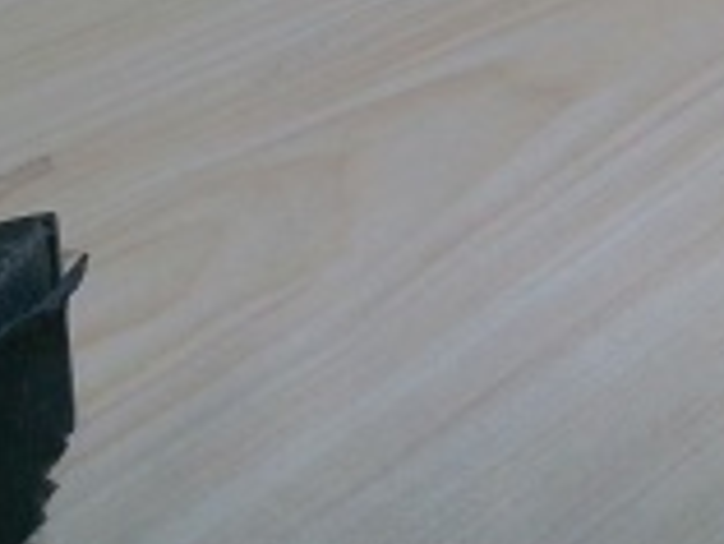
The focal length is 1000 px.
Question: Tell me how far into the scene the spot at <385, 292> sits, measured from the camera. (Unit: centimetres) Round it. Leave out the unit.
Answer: 19

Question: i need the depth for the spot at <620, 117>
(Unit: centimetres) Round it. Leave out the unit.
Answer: 22

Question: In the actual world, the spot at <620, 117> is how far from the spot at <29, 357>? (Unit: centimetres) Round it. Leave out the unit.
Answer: 16

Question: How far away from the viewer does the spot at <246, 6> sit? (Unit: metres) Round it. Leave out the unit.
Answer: 0.25

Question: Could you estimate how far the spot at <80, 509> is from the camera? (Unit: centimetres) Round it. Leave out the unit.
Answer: 17

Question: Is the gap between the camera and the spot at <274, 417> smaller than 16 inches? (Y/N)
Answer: Y

